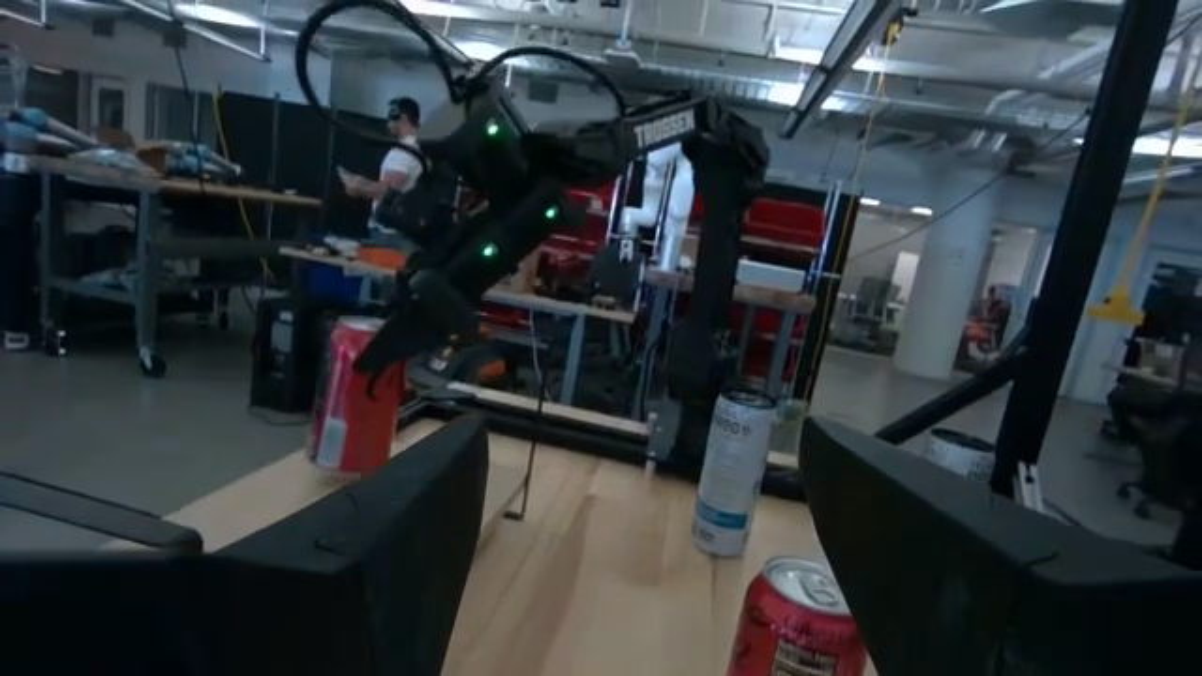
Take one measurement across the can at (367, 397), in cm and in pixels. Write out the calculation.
True span ≈ 5.9 cm
Edge pixels: (323, 389), (398, 403)
Apparent span = √((398 - 323)² + (403 - 389)²) = 76 px
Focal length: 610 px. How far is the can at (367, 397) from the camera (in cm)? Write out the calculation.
Distance from the camera = focal length · true span / apparent span = 610 · 5.9 / 76 = 47.4 cm
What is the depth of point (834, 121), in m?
4.785
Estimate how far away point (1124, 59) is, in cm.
61.9
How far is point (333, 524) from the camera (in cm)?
6.3
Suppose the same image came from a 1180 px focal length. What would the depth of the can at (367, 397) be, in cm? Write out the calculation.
Distance from the camera = focal length · true span / apparent span = 1180 · 5.9 / 76 = 91.6 cm
